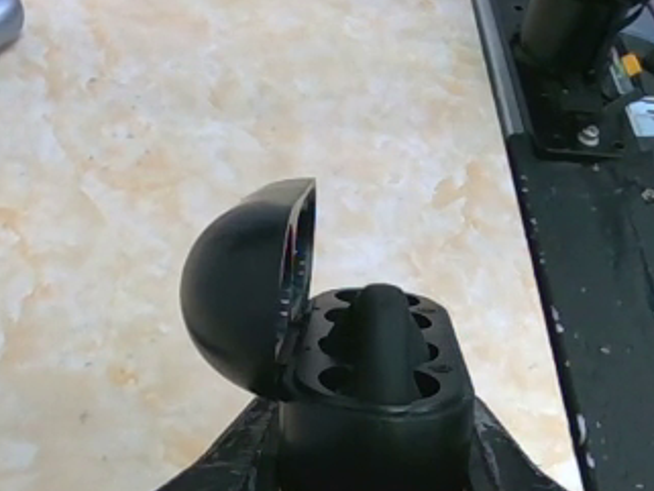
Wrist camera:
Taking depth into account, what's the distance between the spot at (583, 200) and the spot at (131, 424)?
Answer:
I get 29.2 centimetres.
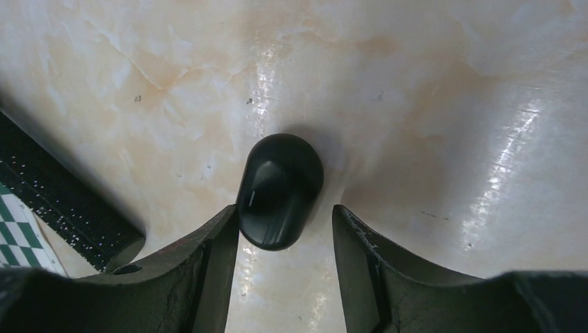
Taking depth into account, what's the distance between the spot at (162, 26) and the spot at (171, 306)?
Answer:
I get 15.4 centimetres.
